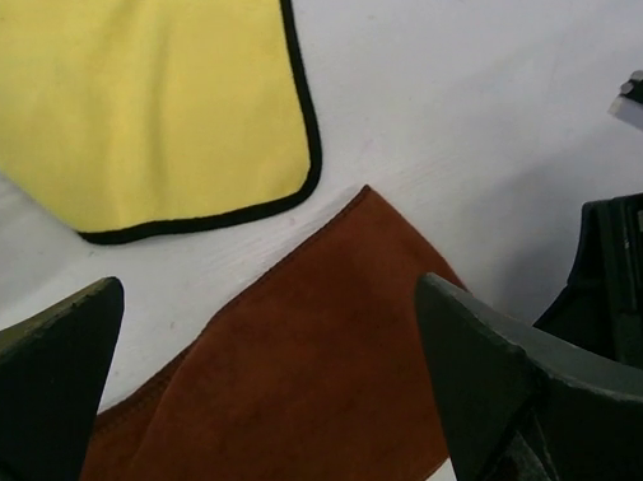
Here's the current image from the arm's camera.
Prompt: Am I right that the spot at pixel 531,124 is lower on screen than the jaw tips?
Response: No.

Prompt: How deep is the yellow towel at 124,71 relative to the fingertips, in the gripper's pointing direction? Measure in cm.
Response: Approximately 21.5 cm.

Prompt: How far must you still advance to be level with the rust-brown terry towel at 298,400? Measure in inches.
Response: Approximately 1.0 in.

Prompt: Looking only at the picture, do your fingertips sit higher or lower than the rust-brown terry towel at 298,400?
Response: Higher.

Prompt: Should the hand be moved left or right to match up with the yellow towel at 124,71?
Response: Left.

